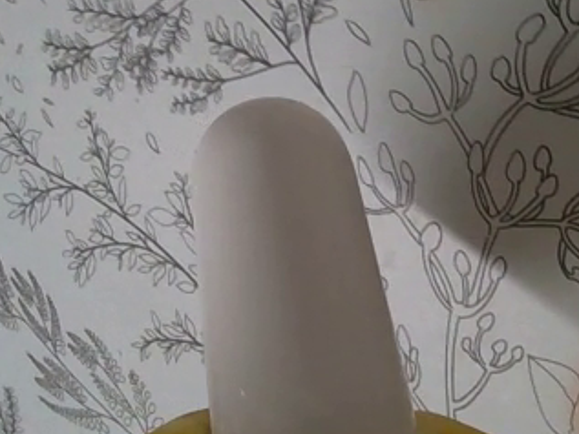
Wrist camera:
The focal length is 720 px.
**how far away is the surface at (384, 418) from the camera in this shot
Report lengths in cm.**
7.5 cm

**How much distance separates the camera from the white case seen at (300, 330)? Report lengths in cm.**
7.7 cm

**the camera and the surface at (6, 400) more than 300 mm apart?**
No

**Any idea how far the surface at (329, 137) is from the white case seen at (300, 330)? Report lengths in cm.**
2.7 cm

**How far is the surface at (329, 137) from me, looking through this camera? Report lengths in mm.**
91 mm

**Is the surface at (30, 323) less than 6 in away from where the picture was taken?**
No

